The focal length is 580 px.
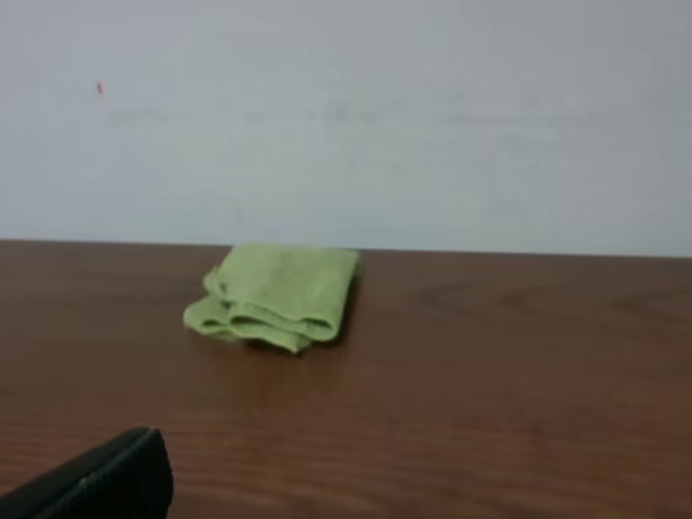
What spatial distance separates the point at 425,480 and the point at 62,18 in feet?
1.991

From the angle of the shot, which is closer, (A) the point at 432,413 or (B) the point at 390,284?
(A) the point at 432,413

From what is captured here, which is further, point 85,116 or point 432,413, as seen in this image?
point 85,116

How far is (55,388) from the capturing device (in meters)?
0.482

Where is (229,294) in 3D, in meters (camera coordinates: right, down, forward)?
(-0.096, 0.030, 0.503)

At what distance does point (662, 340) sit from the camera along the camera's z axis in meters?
0.467

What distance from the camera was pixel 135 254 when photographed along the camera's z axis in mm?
695

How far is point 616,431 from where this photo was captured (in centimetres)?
38.1

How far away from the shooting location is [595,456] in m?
0.364

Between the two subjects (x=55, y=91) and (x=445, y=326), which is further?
(x=55, y=91)

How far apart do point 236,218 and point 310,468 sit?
15.62 inches

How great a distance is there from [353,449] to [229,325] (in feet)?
0.516

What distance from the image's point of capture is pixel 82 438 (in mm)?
429

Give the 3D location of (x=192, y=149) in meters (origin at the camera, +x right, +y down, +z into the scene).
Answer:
(-0.174, -0.126, 0.692)

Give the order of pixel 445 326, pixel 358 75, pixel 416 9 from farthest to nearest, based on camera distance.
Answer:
pixel 358 75 → pixel 416 9 → pixel 445 326

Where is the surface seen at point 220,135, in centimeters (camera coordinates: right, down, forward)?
(-13.9, -14.0, 67.8)

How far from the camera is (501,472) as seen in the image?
0.361m

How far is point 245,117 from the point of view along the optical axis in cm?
66.3

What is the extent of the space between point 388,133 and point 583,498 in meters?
0.426

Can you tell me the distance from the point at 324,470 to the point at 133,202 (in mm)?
473

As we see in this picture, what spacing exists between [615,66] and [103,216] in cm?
61.5

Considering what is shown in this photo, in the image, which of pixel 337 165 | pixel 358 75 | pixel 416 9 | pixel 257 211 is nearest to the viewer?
pixel 416 9

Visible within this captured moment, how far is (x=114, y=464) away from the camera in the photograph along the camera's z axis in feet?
0.281
